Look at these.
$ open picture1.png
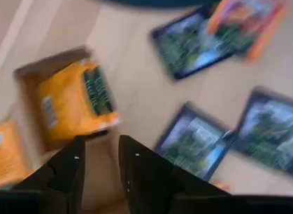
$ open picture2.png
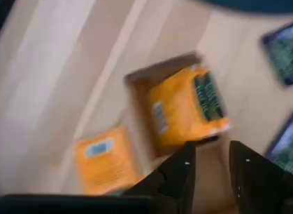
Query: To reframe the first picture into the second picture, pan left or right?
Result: left
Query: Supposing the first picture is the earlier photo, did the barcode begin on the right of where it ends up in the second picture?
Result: no
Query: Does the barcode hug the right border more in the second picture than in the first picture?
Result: yes
